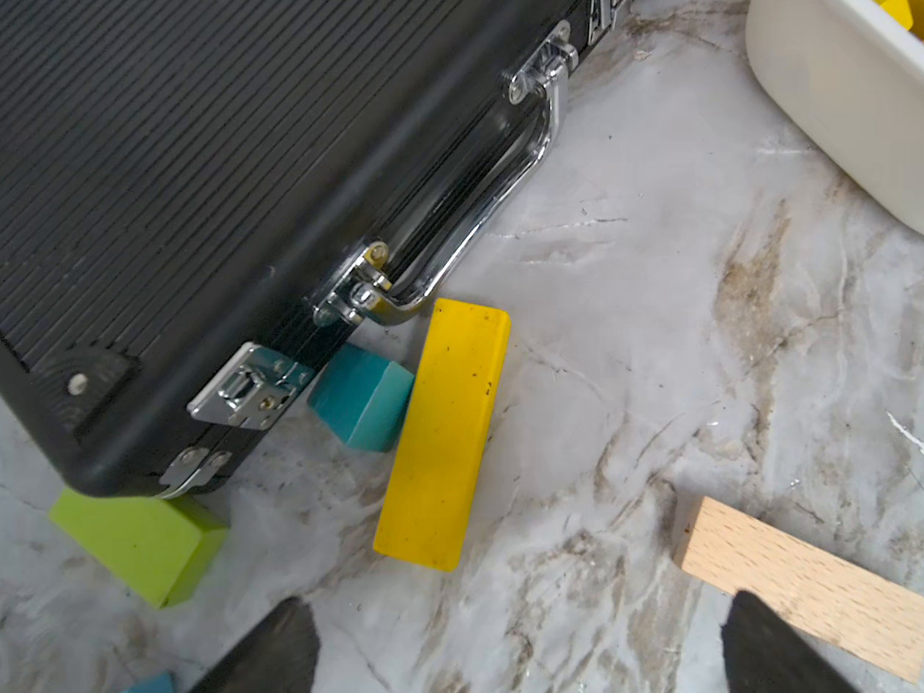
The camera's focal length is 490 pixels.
Q: is the black ribbed case at 168,133 more right than the gripper fingers
A: no
Q: can u tell if the long yellow wooden bar at 444,435 is left or right of gripper
A: left
Q: Along the gripper frame's vertical axis, how far is the black ribbed case at 168,133 from where the gripper points?
A: 0.071 metres up
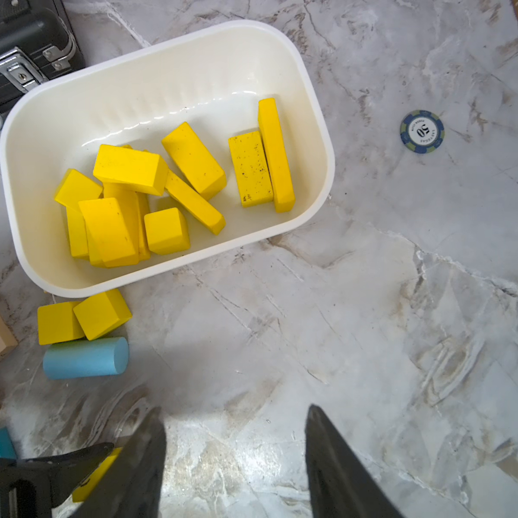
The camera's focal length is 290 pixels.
Q: is the tub at 164,76 more right than the gripper fingers
A: no
Q: Along the gripper frame's vertical axis, how far is the tub at 164,76 from where the gripper points?
A: 0.106 metres up
